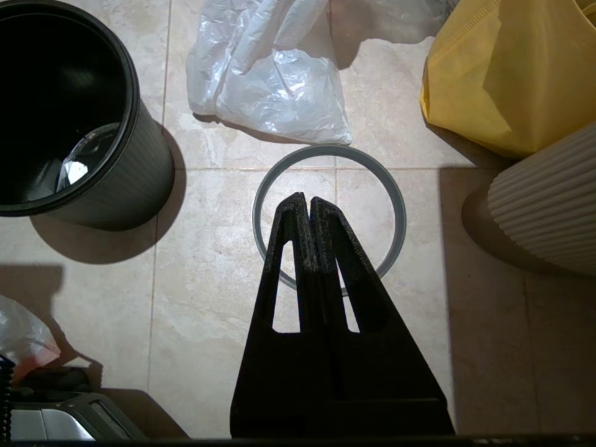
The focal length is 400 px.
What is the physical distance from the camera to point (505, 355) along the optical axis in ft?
2.145

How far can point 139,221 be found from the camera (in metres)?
0.637

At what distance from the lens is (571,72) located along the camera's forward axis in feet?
1.431

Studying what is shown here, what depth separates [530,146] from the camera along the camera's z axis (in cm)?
57.1

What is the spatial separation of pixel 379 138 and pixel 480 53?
0.196 meters

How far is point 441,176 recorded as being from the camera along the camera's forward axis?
2.278 feet

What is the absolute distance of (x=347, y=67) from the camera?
720mm

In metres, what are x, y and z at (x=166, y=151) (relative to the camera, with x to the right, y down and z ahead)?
(-0.212, -0.115, 0.625)

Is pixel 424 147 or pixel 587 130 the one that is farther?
pixel 424 147

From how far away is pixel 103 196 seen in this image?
0.459 meters

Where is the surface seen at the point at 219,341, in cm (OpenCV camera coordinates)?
(-12.9, 19.1, 63.4)

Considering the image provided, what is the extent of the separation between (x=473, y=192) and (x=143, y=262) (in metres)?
0.563

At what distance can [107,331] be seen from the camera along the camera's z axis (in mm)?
630

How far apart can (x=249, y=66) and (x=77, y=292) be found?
18.04 inches

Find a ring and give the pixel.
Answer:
(326, 151)

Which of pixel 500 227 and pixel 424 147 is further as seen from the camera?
pixel 424 147

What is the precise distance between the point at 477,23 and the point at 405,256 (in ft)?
1.169
